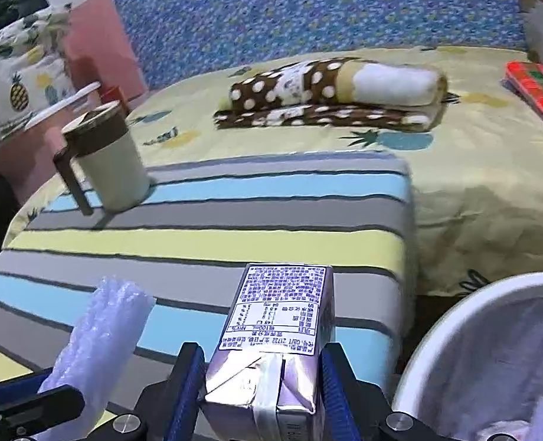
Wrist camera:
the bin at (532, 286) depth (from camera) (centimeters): 20.7
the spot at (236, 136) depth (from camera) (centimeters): 78.4
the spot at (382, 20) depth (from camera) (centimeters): 117.2
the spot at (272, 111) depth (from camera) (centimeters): 79.5
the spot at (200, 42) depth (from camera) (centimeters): 140.4
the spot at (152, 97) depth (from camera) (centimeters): 142.6
